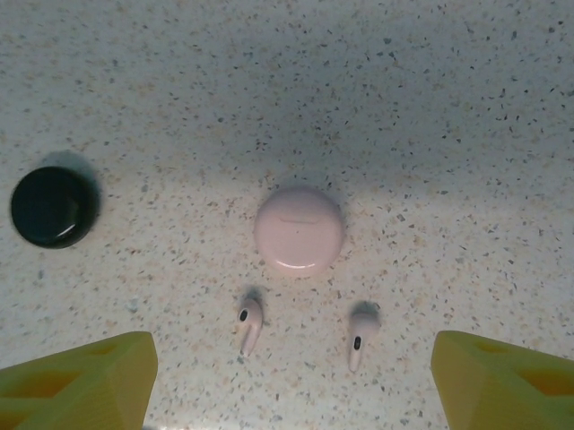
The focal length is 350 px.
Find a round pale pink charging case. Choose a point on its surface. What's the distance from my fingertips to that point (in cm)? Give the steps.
Where the fingertips would meet: pixel (293, 348), depth ≈ 9.3 cm
Round pale pink charging case: pixel (300, 233), depth ≈ 18.6 cm
Ahead = object depth − fingertip depth = 18.6 − 9.3 = 9.3 cm
Right of the fingertips ≈ 0.5 cm
Down from the fingertips ≈ -2.7 cm
Distance = √(ahead² + right² + down²) = √(9.3² + 0.5² + (-2.7)²) = 9.7 cm
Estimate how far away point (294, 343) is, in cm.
20.1
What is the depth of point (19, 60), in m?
0.23
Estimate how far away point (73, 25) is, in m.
0.23
